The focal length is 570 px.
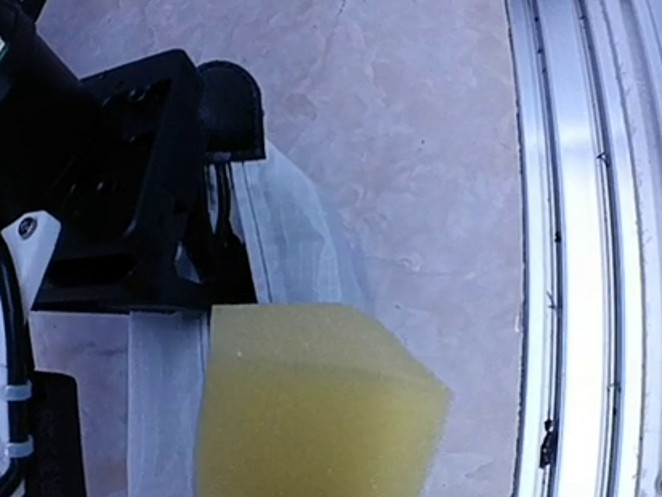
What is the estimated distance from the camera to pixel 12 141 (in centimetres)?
12.3

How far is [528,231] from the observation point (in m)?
0.270

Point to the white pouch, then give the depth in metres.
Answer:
(306, 223), 0.205 metres

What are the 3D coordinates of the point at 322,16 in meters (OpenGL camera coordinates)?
(-0.003, 0.144, -0.334)

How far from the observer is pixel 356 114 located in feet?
1.014

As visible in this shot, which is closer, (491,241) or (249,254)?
(249,254)

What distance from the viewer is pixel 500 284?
26.7 cm

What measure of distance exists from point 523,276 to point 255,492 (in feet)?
0.697

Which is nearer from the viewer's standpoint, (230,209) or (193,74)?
(193,74)

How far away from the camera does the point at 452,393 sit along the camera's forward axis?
0.259 meters

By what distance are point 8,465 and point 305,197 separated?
0.135 metres

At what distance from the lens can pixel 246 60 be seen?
0.338 meters

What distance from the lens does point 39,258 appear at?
5.20 inches

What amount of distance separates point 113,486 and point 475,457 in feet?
0.642

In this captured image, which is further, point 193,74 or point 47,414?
point 193,74

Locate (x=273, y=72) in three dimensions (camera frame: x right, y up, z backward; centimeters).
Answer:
(-3.4, 10.6, -33.0)

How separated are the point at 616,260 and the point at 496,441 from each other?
4.10 inches

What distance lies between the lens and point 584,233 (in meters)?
0.263

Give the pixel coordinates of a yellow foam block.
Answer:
(306, 454)
